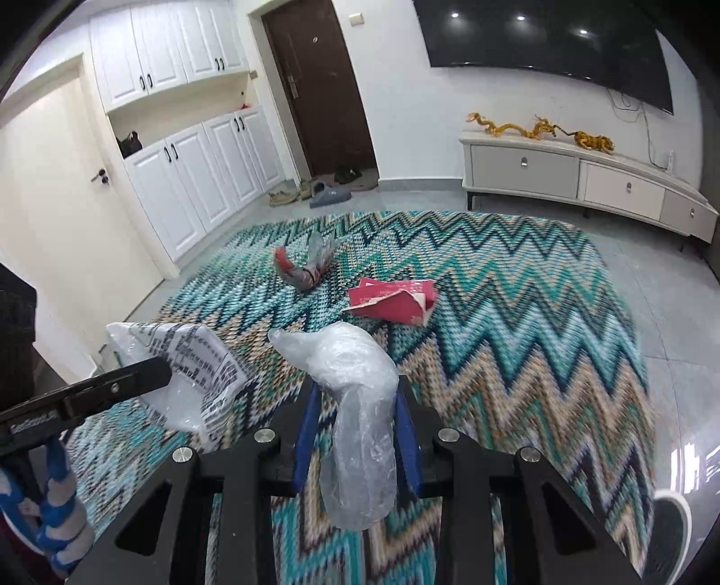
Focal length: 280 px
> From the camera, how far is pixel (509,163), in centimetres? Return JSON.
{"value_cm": 104.8}
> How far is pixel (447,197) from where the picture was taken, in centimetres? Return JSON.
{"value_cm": 150.6}
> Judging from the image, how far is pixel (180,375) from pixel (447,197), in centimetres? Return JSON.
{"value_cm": 169.6}
